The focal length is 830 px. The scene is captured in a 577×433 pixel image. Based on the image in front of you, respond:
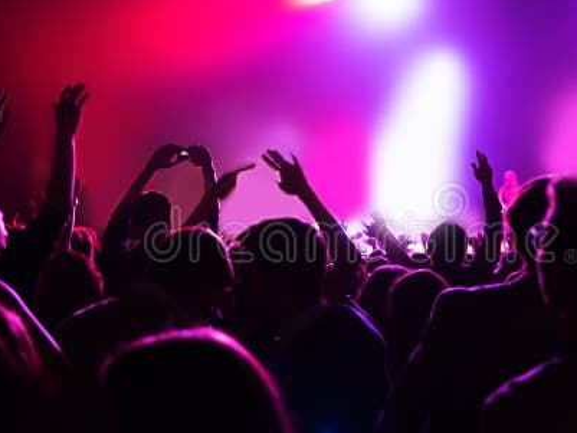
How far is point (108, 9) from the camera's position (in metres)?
10.9

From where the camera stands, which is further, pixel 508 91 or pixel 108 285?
pixel 508 91

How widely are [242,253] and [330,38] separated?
1095 cm

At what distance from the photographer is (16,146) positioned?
10.2 m

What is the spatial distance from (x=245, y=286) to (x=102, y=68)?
9053mm

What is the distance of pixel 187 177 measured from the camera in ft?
39.3

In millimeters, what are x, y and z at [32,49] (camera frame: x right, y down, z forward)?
(-3063, -2007, 10261)

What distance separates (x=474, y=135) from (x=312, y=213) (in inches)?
417

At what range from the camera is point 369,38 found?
13.3 metres

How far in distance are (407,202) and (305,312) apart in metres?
10.6

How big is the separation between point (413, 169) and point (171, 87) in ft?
14.4

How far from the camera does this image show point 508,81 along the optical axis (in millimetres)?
13340

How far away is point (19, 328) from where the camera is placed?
1722mm

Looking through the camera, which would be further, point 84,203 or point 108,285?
point 84,203

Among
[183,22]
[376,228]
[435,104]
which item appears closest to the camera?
[376,228]

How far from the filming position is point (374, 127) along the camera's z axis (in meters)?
13.5

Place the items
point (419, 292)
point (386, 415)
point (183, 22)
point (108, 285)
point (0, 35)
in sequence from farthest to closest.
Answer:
point (183, 22), point (0, 35), point (108, 285), point (419, 292), point (386, 415)

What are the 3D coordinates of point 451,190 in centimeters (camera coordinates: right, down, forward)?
(256, -41, 1283)

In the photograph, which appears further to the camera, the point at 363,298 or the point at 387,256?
the point at 387,256

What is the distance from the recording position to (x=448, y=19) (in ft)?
43.5

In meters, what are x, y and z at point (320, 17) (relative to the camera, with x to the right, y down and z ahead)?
(0.50, -3.11, 12.95)

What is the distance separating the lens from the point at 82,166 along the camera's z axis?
11105 mm

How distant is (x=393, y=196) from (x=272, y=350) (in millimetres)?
10691
